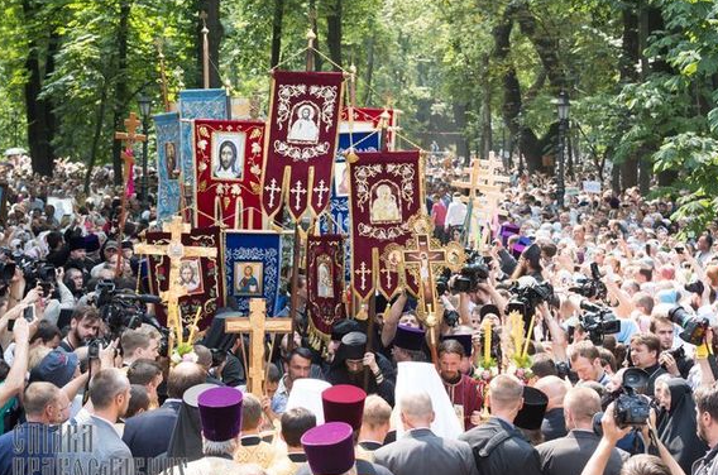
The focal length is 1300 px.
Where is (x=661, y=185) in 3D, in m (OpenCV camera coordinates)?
(6.28, -1.09, 27.21)

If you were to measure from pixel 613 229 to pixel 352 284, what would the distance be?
447 inches

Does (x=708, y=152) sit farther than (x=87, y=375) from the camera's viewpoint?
Yes

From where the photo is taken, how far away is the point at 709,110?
23.3m

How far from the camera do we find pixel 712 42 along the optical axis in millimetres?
20705

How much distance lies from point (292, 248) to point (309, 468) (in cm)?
772

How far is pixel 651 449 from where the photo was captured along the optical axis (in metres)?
7.24

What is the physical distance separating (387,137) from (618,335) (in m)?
4.24

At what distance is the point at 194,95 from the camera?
16631 millimetres

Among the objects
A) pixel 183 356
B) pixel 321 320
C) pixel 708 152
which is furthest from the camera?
pixel 708 152

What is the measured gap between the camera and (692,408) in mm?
8114

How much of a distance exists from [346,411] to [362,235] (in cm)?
634

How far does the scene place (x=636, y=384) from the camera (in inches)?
266

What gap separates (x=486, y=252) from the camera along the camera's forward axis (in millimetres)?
16222

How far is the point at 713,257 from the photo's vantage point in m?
18.4

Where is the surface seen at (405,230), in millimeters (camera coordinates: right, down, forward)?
(476, -72, 13490)

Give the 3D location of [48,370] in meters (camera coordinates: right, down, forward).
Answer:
(-2.22, 0.96, 9.30)

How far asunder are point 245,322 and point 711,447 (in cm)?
439

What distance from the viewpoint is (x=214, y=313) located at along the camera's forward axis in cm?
1333

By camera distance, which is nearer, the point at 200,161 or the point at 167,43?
the point at 200,161

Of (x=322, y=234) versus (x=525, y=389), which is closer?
(x=525, y=389)

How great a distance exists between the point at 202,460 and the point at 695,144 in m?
15.5

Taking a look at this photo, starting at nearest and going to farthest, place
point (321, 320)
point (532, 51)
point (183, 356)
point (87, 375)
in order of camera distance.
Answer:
point (87, 375), point (183, 356), point (321, 320), point (532, 51)
